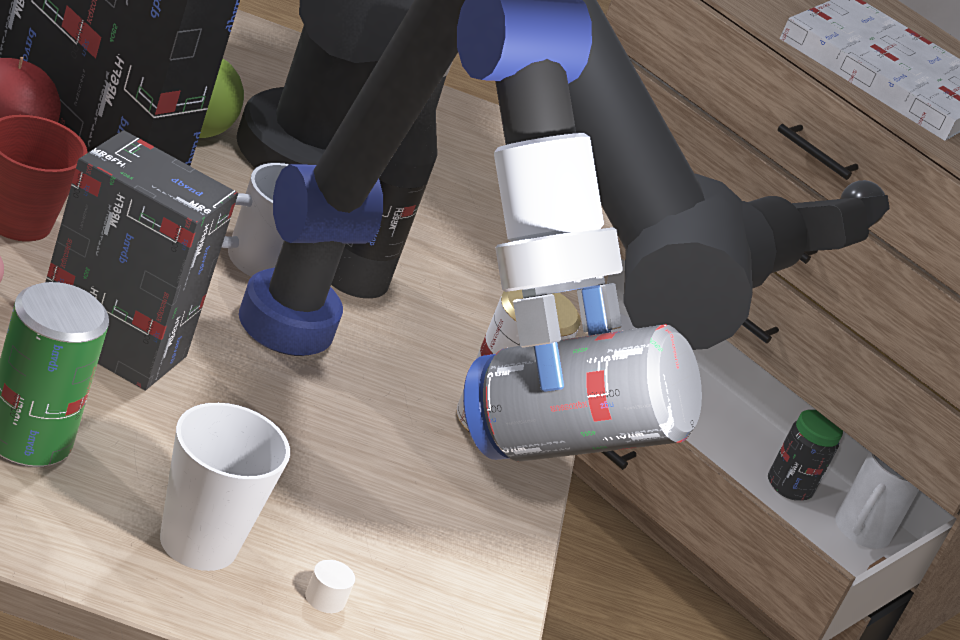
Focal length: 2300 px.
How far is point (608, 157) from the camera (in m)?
1.886
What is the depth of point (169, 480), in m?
1.592
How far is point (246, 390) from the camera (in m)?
1.797
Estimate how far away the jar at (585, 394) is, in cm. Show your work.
Physical size ≈ 15.6 cm
Edges: (464, 409), (700, 380)
Apparent size = √((700 − 464)² + (409 − 380)²) = 238 px
Depth = focal length × physical size ÷ apparent size = 2300 × 15.6 ÷ 238 = 150.8 cm
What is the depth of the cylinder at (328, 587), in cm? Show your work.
Physical size ≈ 3.6 cm
Edges: (320, 610), (339, 562)
Apparent size = √((339 − 320)² + (610 − 562)²) = 52 px
Depth = focal length × physical size ÷ apparent size = 2300 × 3.6 ÷ 52 = 159.2 cm
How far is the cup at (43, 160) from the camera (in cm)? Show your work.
Physical size ≈ 9.8 cm
Edges: (43, 118), (43, 237)
Apparent size = 237 − 118 = 119 px
Depth = focal length × physical size ÷ apparent size = 2300 × 9.8 ÷ 119 = 189.4 cm
